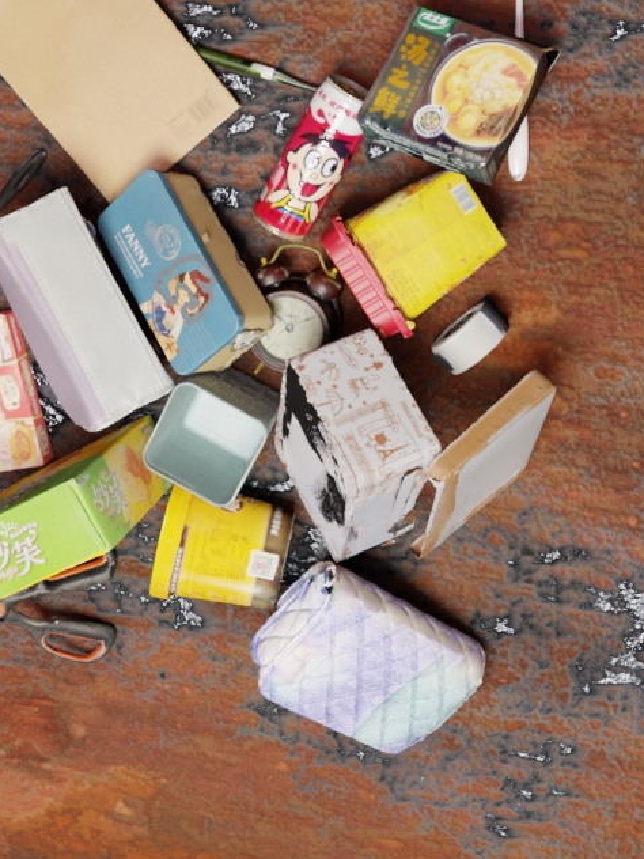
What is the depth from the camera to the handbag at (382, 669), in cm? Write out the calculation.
Opposite edges: (279, 598), (465, 701)
True size parallel to the image plane ≈ 19.3 cm
Size in pixels = √((465 − 279)² + (701 − 598)²) = 213 px
Focal length ≈ 1250 px
Depth = focal length × true size / size in pixels = 1250 × 19.3 / 213 = 113.3 cm
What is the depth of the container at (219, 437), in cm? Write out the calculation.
Opposite edges: (238, 371), (184, 489)
True size parallel to the image plane ≈ 11.7 cm
Size in pixels = √((238 − 184)² + (489 − 371)²) = 130 px
Depth = focal length × true size / size in pixels = 1250 × 11.7 / 130 = 112.5 cm
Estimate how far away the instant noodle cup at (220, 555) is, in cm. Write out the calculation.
Opposite edges: (158, 542), (286, 558)
True size parallel to the image plane ≈ 11.9 cm
Size in pixels = √((286 − 158)² + (558 − 542)²) = 129 px
Depth = focal length × true size / size in pixels = 1250 × 11.9 / 129 = 115.3 cm
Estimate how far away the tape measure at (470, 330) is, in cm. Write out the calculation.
Opposite edges: (441, 363), (501, 312)
True size parallel to the image plane ≈ 6.8 cm
Size in pixels = √((501 − 441)² + (363 − 312)²) = 79 px
Depth = focal length × true size / size in pixels = 1250 × 6.8 / 79 = 107.6 cm
